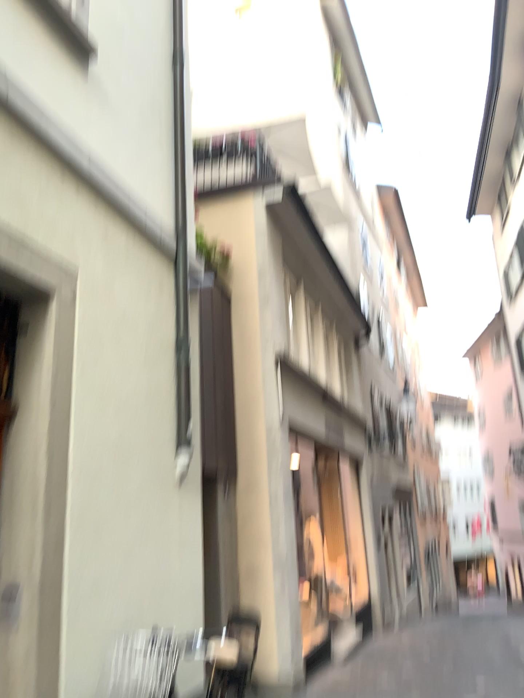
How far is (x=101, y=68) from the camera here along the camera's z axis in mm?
4027

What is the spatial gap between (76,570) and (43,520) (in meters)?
0.34

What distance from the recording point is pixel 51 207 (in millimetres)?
3207

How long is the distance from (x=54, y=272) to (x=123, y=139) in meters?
1.55

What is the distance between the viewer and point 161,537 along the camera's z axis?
3922mm

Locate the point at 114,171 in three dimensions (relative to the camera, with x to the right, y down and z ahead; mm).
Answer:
(-1021, -1206, 4020)

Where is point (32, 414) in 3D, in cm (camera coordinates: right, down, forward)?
(-119, 35, 301)

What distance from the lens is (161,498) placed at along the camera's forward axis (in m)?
4.01

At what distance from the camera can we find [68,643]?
2.82m

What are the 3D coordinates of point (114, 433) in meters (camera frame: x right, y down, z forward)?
(-0.90, 0.52, 3.53)

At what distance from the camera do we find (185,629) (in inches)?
160

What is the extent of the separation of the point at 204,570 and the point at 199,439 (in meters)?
0.99

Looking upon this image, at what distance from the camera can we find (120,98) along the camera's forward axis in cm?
425

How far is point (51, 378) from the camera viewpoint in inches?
121

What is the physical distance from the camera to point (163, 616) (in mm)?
3799

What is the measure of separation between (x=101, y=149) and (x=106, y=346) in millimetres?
1334

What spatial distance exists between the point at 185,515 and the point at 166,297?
5.53ft
